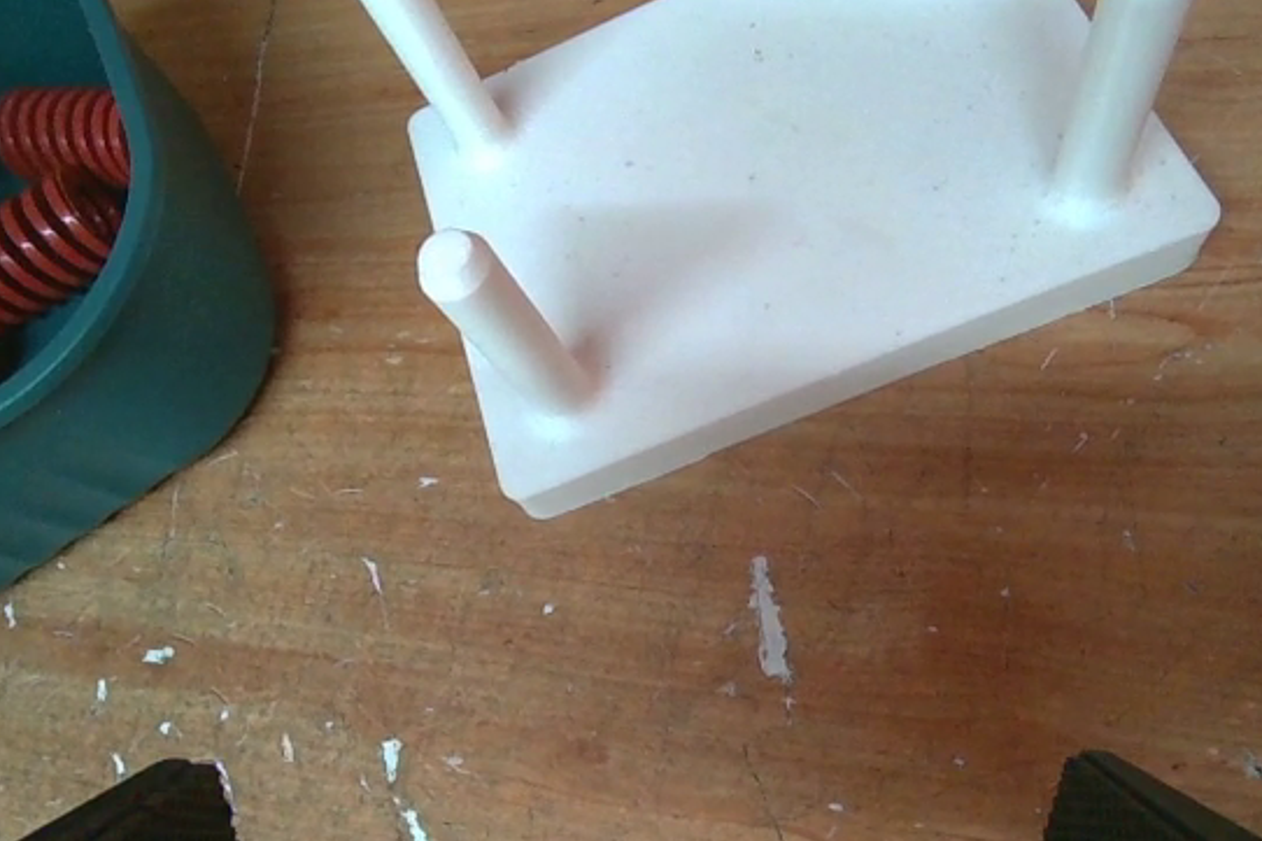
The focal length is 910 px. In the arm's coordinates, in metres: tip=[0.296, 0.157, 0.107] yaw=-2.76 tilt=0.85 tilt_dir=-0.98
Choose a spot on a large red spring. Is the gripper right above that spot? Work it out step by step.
Large red spring: pixel (29, 252)
Spot straight below the gripper: (757, 811)
Error right in the picture ~ -0.193 m
Error up in the picture ~ 0.147 m
Picture right, in the arm's axes = (cos(yaw), sin(yaw)) = (cos(-2.76), sin(-2.76)) = (-0.928, -0.372)
Picture up, in the arm's axes = (-sin(yaw), cos(yaw)) = (0.372, -0.928)
Move = error right * picture right + error up * picture up = -0.193 * (-0.928, -0.372) + 0.147 * (0.372, -0.928) = (0.234, -0.065) m
Target = tip + move = (0.296, 0.157) + (0.234, -0.065) = (0.530, 0.092) m
Distance to move = sqrt(0.234**2 + (-0.065)**2) = 0.243 m
Lined up (within 0.02 m)? 0.243 >= 0.02, so no
